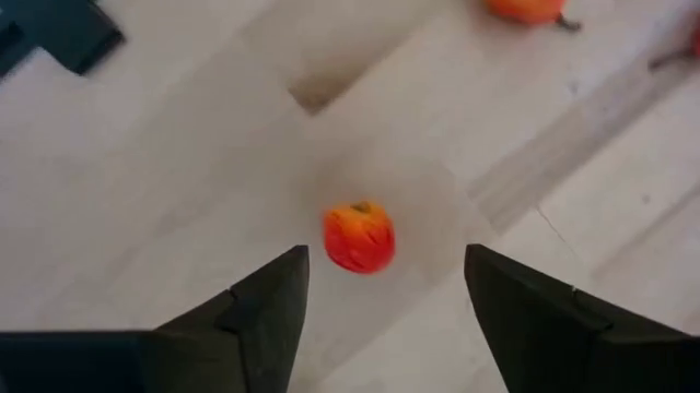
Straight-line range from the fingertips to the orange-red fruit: 0.025 meters.
